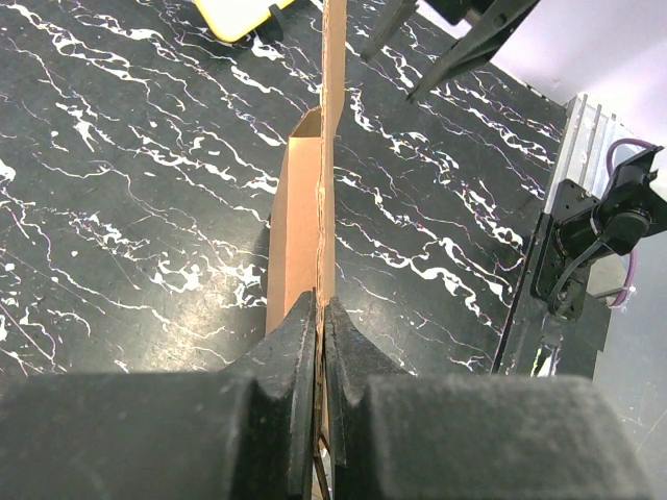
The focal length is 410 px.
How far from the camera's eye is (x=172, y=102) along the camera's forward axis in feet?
1.438

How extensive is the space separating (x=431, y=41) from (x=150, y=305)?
0.535m

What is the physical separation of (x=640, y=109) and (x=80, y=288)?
0.810 meters

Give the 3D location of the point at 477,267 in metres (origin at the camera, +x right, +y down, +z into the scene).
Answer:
(0.180, 0.017, 0.482)

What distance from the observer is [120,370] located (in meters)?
0.337

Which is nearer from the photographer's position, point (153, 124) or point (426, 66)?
point (153, 124)

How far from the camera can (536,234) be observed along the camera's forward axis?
1.733ft

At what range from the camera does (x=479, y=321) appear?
1.501 feet

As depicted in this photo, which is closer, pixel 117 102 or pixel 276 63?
pixel 117 102

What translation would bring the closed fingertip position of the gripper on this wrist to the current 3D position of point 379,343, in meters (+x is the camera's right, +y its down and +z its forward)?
(0.056, 0.072, 0.264)

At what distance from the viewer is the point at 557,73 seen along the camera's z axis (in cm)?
64.7

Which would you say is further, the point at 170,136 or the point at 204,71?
the point at 204,71

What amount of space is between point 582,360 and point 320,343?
48.7 cm

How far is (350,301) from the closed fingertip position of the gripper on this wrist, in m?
0.273

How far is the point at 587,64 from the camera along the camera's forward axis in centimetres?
61.9

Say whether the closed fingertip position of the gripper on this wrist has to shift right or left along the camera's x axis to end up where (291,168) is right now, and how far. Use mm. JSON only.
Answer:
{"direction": "left", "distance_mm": 23}

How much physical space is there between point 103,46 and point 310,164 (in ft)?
1.040

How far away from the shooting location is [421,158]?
51.5cm

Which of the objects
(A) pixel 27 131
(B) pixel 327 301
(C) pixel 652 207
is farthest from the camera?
(C) pixel 652 207

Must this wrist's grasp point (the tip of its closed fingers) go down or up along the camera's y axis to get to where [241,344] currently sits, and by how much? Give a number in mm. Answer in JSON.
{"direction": "down", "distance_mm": 65}

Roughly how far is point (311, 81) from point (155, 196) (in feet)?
0.792

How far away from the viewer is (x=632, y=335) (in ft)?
1.698

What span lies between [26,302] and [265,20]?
1.286 ft

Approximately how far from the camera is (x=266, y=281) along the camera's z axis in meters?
0.400

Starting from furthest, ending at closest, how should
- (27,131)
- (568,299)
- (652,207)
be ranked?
(568,299) > (652,207) > (27,131)

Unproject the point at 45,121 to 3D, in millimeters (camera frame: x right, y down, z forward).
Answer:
(-272, -127, 391)

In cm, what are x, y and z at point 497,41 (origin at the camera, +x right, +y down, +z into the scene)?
(13.0, -16.1, 30.7)
